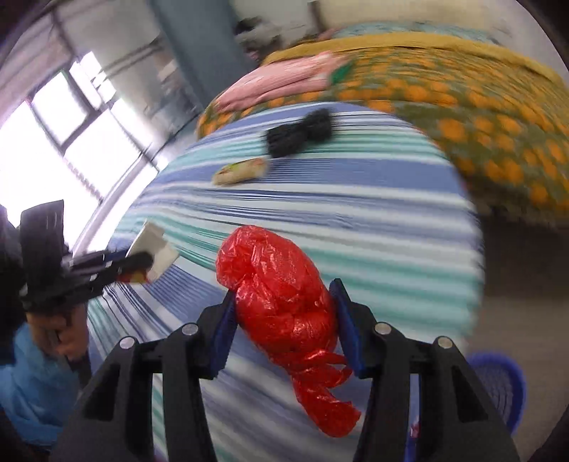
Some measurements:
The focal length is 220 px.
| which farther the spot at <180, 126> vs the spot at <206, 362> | the spot at <180, 126> |
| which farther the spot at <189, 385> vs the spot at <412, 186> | the spot at <412, 186> |
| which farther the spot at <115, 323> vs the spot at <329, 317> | the spot at <115, 323> |
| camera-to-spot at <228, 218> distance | 272 mm |
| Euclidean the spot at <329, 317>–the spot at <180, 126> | 2975 mm |
